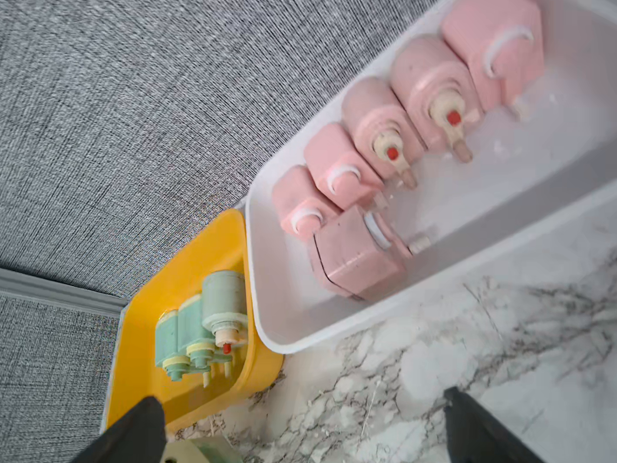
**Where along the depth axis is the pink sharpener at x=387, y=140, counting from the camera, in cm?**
27.5 centimeters

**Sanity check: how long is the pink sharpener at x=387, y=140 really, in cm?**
11.8 centimeters

